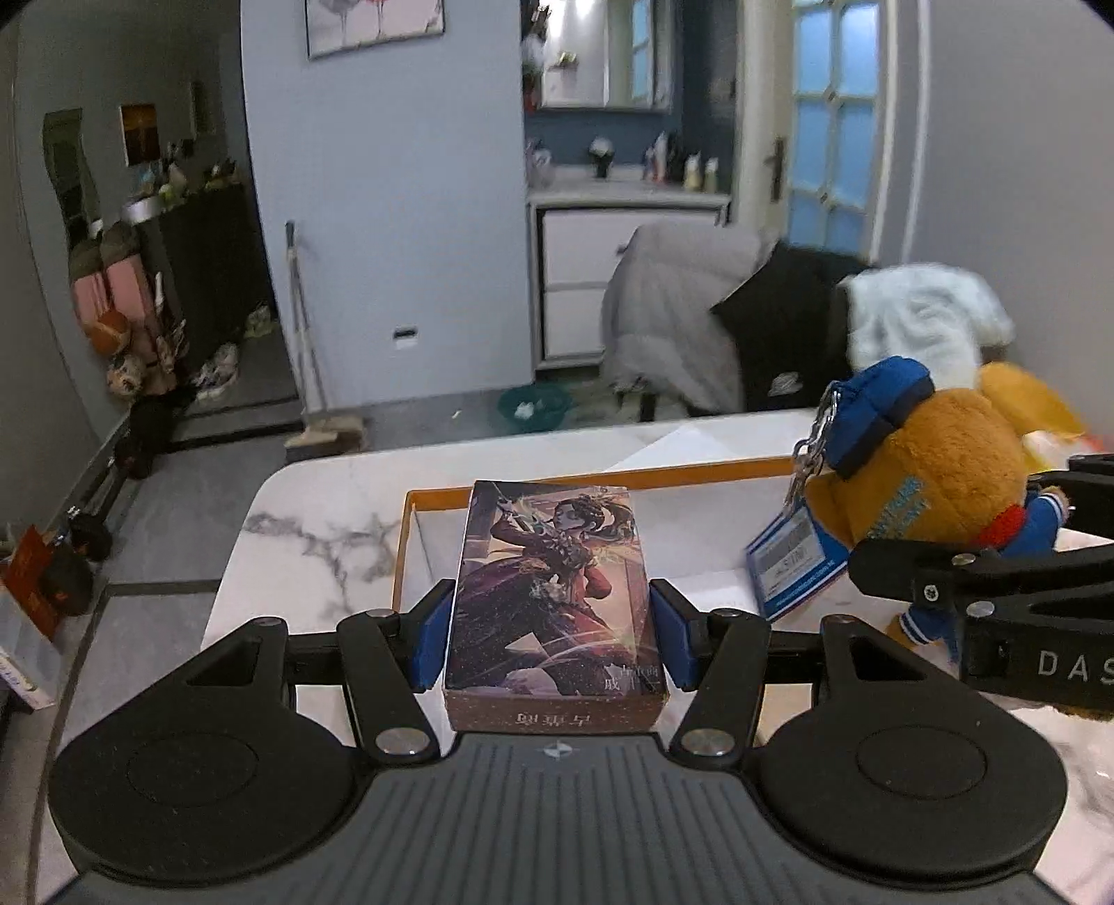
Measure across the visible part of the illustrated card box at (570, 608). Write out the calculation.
Physical span ≈ 4.7 cm
Endpoints: (453, 608), (648, 608)
Apparent span = 648 − 453 = 195 px
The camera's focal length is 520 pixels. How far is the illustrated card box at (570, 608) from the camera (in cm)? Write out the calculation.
Depth = focal length × physical span / apparent span = 520 × 4.7 / 195 = 12.5 cm
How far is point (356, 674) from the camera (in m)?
0.076
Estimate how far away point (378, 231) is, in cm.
141.4
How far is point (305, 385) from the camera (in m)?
1.619
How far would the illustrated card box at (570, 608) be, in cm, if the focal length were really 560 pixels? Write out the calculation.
Depth = focal length × physical span / apparent span = 560 × 4.7 / 195 = 13.5 cm
